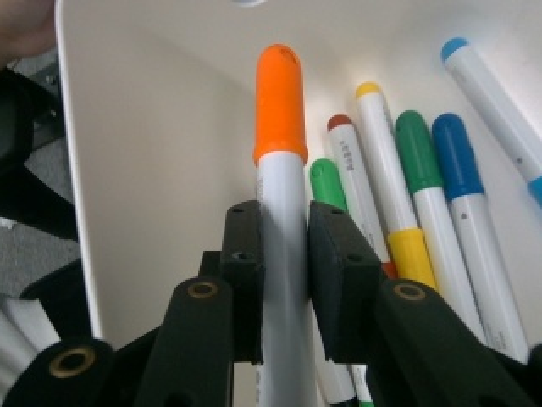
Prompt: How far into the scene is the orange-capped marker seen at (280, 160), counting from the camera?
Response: 4.6 in

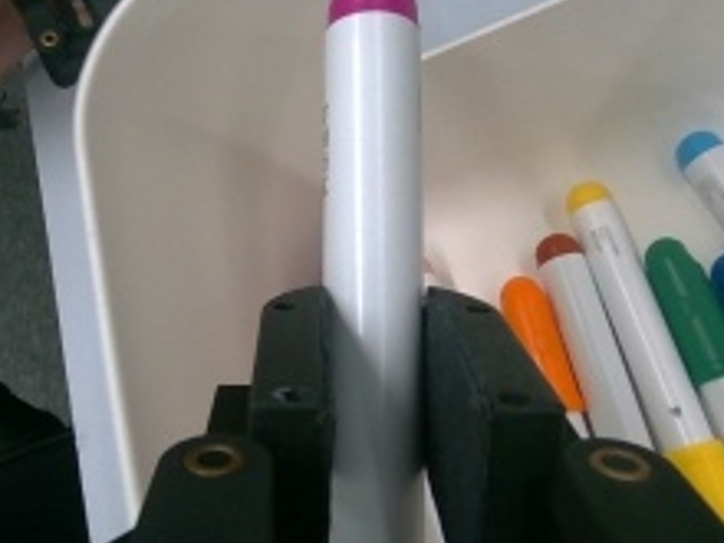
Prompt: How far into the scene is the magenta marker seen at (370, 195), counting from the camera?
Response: 4.2 in

